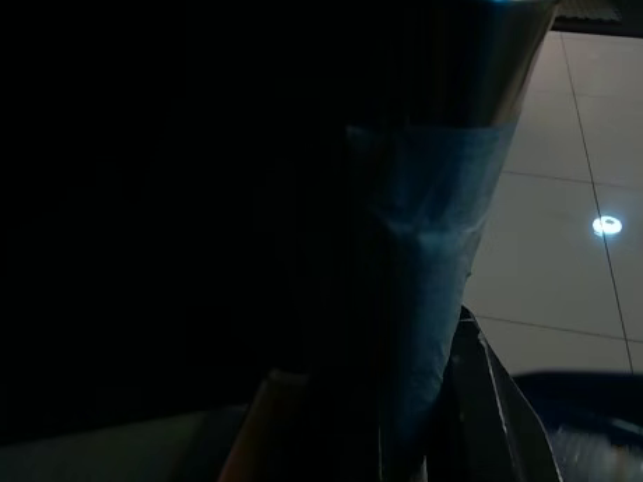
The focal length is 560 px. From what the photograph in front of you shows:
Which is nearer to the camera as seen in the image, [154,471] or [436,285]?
[436,285]

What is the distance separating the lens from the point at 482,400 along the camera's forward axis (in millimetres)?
70

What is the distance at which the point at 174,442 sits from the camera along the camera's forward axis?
886mm

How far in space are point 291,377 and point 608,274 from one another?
0.728m

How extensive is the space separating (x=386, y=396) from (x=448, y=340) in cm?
1.1

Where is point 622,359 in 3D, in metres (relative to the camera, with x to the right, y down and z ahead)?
(0.535, 0.211, 0.952)

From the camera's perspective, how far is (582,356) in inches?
37.93

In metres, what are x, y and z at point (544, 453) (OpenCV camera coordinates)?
(0.027, 0.026, 0.066)

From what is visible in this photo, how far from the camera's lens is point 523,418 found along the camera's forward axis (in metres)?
0.070

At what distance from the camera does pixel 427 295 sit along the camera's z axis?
0.070 meters

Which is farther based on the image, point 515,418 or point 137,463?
point 137,463

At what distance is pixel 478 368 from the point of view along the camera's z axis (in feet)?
0.242

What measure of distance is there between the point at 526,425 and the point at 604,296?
3.747ft

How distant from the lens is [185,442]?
0.884 meters

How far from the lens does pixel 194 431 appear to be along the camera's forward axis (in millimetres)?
897

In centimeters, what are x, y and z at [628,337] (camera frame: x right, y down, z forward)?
(56.7, 17.8, 99.2)

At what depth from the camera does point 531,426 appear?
0.227 ft
